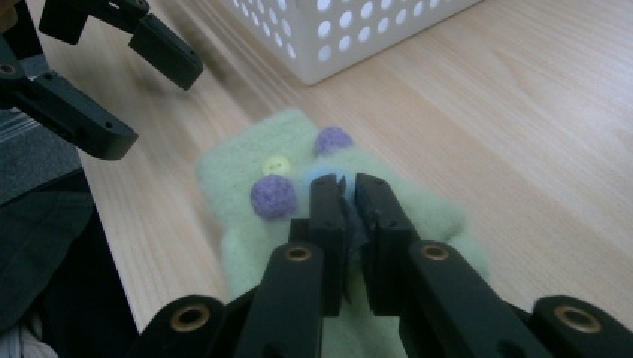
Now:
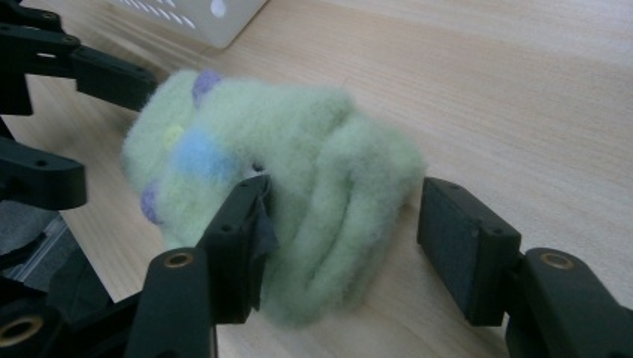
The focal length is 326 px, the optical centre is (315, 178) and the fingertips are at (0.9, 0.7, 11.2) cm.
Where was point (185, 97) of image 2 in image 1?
[296, 136]
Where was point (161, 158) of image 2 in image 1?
[253, 180]
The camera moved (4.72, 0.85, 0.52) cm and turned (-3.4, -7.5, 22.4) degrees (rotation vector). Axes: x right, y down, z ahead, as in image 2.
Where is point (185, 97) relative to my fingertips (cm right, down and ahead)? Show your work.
Match in image 1: (296, 136)
Lens distortion: small
With the camera's turn undone = (296, 136) rotated by (3.4, 7.5, -22.4) degrees = (319, 119)
Parallax in x = 319 - 185 = 134 px
Pixels from centre = 319 - 315 = 4 px
Depth = (focal length * move right - pixels from centre * move ahead) / parallax = (326 * 4.72 - 4 * 0.52) / 134 = (1538.72 - 2.08) / 134 = 1536.64 / 134 = 11.5 cm
Right of the camera = (x - centre x) * depth / focal length = (185 - 315) * 11.5 / 326 = -4.6 cm
Down from the camera = (y - centre y) * depth / focal length = (97 - 178) * 11.5 / 326 = -2.9 cm
From the fingertips = (right, down, depth) - fingertips = (-4.6, -2.9, 11.5) - (0.9, 0.7, 11.2) = (-5.5, -3.6, 0.3) cm
If I closed now, would that point be between the fingertips? no
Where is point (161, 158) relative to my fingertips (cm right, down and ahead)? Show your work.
Match in image 1: (253, 180)
Lens distortion: small
With the camera's turn undone = (253, 180) rotated by (3.4, 7.5, -22.4) degrees = (297, 176)
Parallax in x = 297 - 161 = 136 px
Pixels from centre = 297 - 315 = -18 px
Depth = (focal length * move right - pixels from centre * move ahead) / parallax = (326 * 4.72 - (-18) * 0.52) / 136 = (1538.72 - (-9.36)) / 136 = 1548.08 / 136 = 11.4 cm
Right of the camera = (x - centre x) * depth / focal length = (161 - 315) * 11.4 / 326 = -5.4 cm
Down from the camera = (y - centre y) * depth / focal length = (158 - 178) * 11.4 / 326 = -0.7 cm
From the fingertips = (right, down, depth) - fingertips = (-5.4, -0.7, 11.4) - (0.9, 0.7, 11.2) = (-6.3, -1.4, 0.2) cm
If I closed now, would that point be between the fingertips? no
